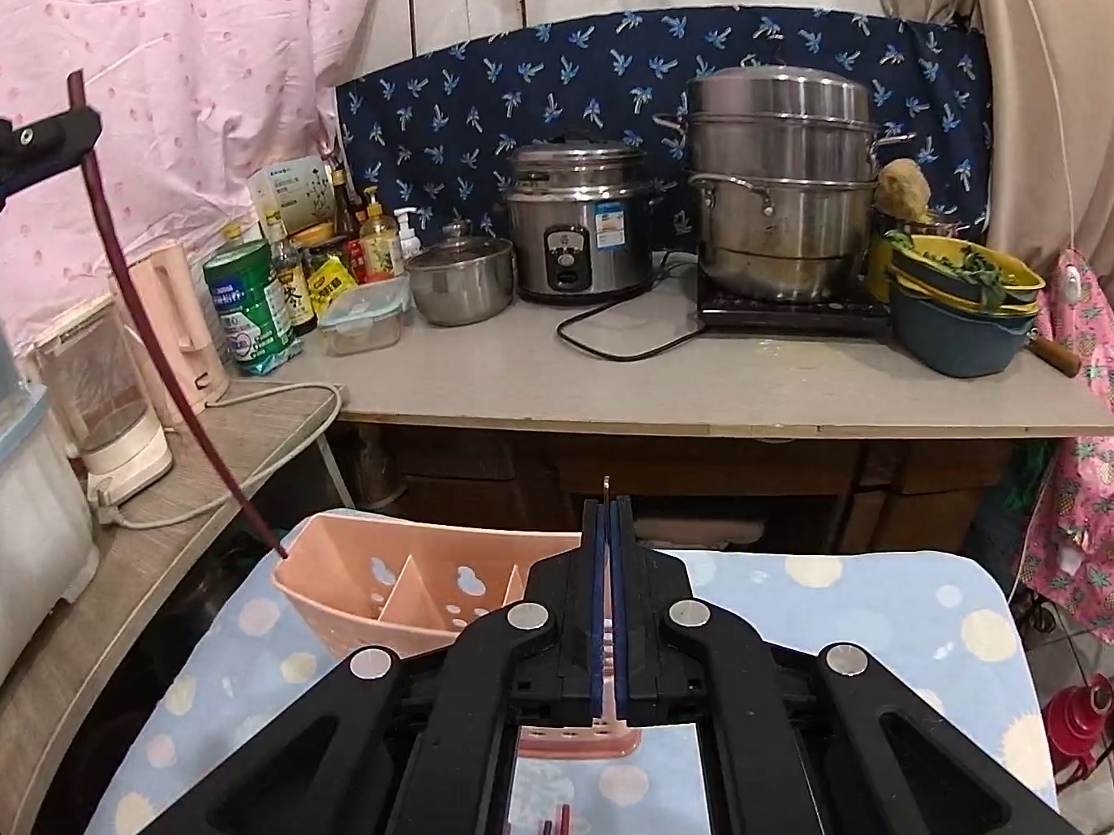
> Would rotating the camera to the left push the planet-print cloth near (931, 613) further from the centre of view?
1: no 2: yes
2
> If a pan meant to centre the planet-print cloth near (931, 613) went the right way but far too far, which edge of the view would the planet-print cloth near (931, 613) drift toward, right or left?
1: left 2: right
1
